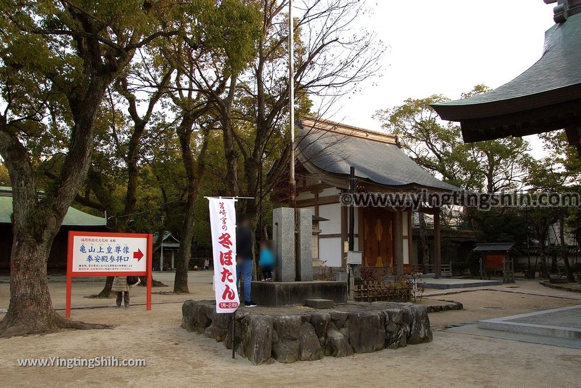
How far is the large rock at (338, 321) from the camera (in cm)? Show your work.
Edges: (330, 317), (348, 317)
Physical size ≈ 26.9 cm
Size in pixels = 348 - 330 = 18 px
Focal length ≈ 440 px
Depth = focal length * physical size / size in pixels = 440 * 26.9 / 18 = 657.6 cm
